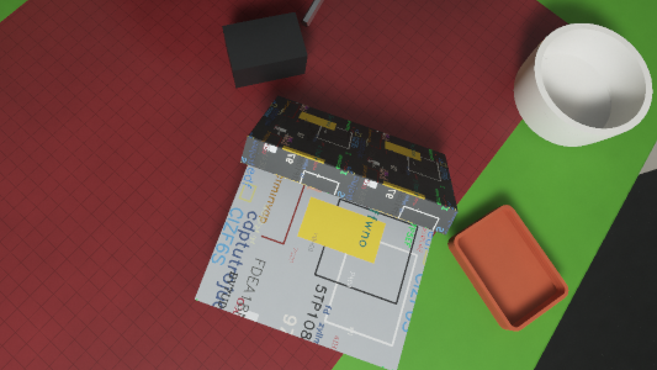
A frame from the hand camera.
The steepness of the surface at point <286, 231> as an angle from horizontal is 0°.
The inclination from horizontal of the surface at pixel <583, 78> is 0°.
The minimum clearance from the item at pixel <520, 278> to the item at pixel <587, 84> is 5.8 cm.
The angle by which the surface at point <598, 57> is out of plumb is 6°.
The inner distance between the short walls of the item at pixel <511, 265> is 6.1 cm.
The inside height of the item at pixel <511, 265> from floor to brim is 1.0 cm.
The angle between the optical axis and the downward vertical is 14°.
